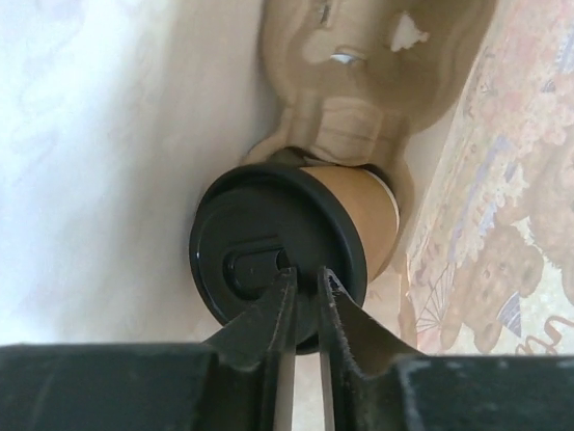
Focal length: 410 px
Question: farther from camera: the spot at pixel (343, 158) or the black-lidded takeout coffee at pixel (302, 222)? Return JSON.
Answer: {"result": "spot at pixel (343, 158)"}

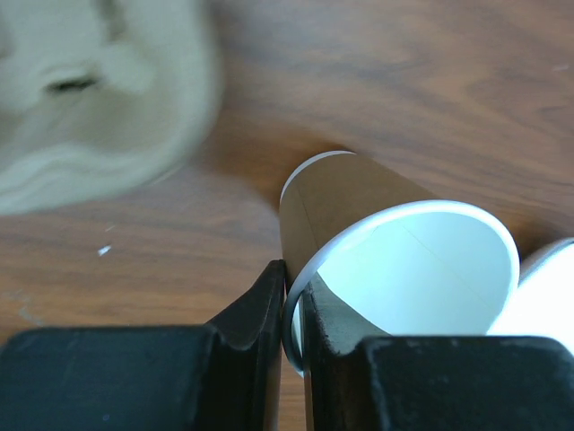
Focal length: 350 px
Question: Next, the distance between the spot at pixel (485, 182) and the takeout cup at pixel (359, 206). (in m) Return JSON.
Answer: {"result_m": 0.152}

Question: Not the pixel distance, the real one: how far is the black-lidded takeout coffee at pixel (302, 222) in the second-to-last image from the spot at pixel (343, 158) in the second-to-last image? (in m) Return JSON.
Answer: {"result_m": 0.059}

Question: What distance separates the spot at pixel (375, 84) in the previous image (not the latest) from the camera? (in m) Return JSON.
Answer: {"result_m": 0.190}

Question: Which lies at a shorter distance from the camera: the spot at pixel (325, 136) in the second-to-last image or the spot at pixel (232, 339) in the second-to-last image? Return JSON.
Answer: {"result": "spot at pixel (232, 339) in the second-to-last image"}

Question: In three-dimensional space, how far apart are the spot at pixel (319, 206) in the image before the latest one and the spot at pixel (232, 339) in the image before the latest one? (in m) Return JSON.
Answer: {"result_m": 0.080}

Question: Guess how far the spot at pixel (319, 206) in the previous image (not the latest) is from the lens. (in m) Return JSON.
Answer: {"result_m": 0.155}

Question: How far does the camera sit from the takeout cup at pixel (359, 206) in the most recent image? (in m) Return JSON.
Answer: {"result_m": 0.118}

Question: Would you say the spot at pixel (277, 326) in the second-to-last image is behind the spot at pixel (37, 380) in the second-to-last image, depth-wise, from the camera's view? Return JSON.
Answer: {"result": true}

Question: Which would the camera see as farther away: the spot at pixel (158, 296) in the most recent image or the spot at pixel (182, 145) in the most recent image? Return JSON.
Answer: {"result": "spot at pixel (158, 296) in the most recent image"}

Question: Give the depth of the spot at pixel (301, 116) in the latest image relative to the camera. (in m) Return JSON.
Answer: {"result_m": 0.185}

